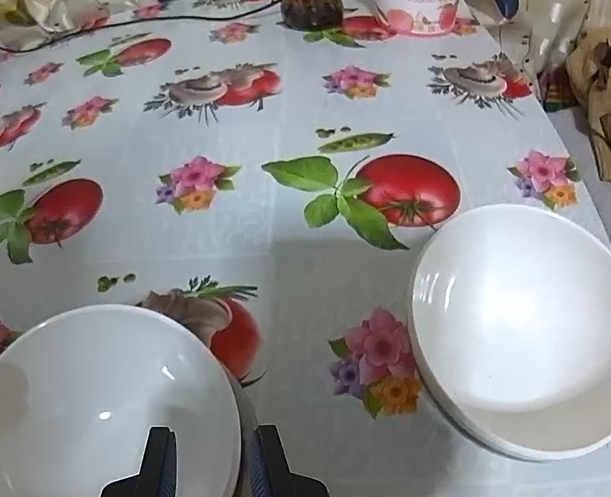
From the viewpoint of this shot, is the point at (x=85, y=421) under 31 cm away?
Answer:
yes
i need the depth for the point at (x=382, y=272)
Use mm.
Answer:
257 mm
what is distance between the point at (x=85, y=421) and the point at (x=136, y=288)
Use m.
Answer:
0.120 m
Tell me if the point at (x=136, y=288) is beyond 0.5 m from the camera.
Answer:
no
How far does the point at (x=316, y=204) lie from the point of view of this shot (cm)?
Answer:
29.4 cm
